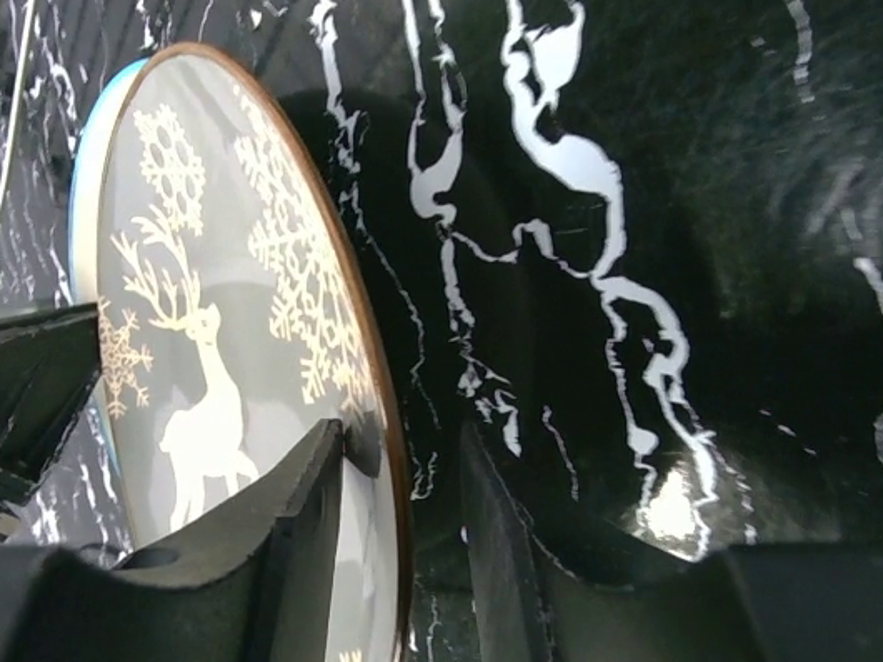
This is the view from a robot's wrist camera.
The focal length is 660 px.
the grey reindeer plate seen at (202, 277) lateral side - left
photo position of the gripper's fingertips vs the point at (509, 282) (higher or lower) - lower
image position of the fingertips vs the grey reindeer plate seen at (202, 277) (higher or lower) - lower
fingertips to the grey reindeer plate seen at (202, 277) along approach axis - 3.2 inches
